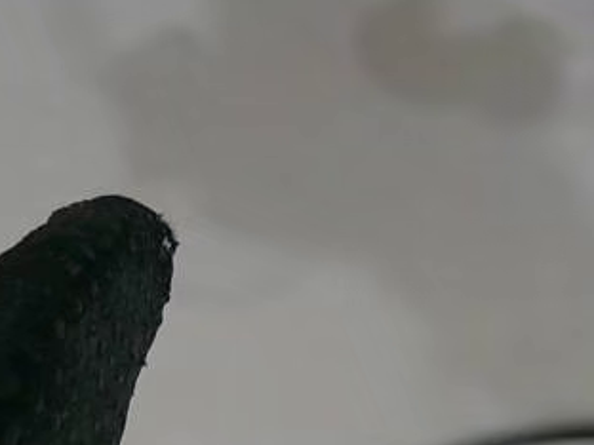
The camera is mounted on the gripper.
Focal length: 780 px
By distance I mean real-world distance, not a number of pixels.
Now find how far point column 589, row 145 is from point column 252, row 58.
Approximately 8.7 centimeters.
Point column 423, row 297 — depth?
Approximately 22.0 centimeters.
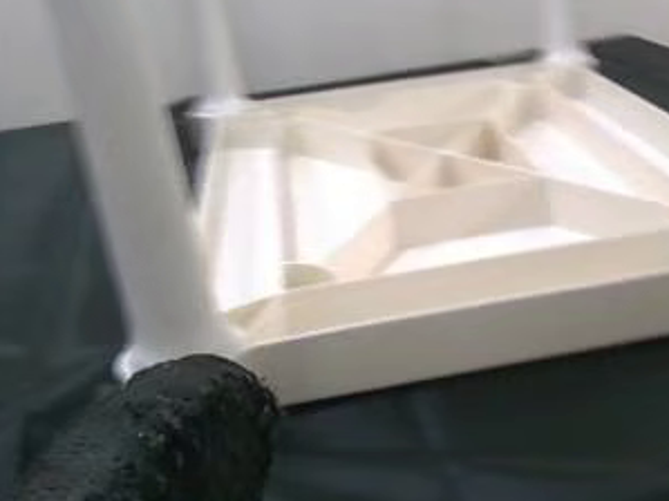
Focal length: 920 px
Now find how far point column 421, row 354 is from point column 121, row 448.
Approximately 34.0 centimeters.
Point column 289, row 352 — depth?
Approximately 40.1 centimeters.
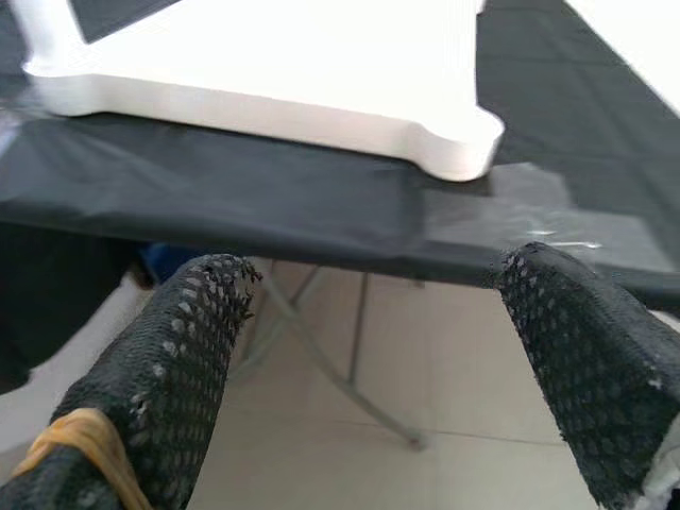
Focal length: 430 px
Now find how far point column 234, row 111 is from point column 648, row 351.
Approximately 31.6 centimeters.
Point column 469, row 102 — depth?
Approximately 32.6 centimeters.
